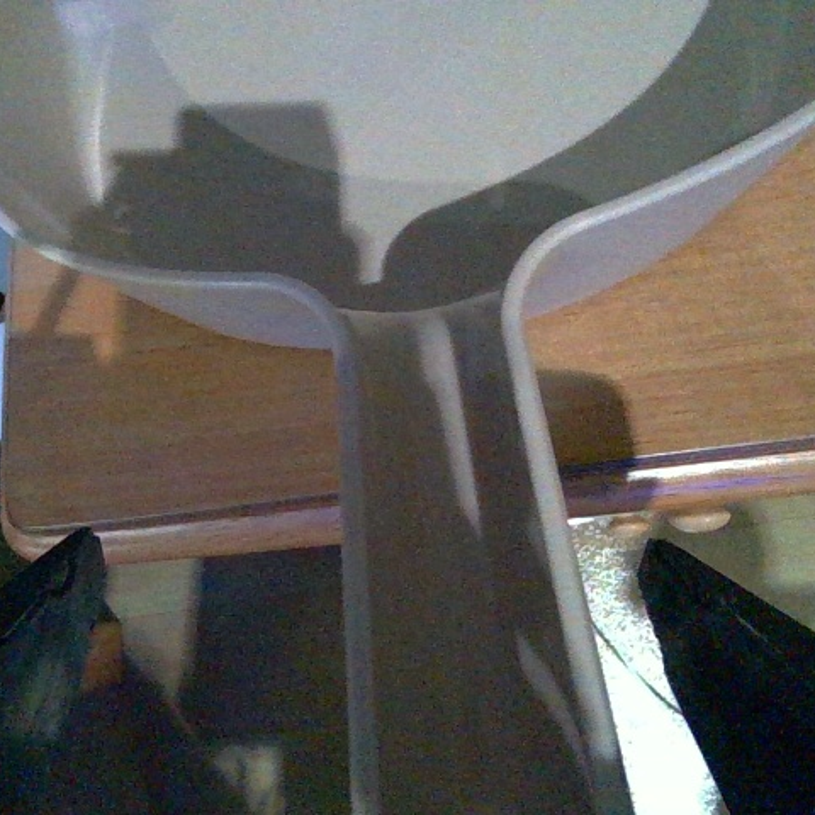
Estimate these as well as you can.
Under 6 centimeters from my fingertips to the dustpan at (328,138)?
Nope.
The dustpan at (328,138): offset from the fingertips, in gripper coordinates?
Left: 0.3 centimeters / up: 4.0 centimeters / forward: 14.1 centimeters.
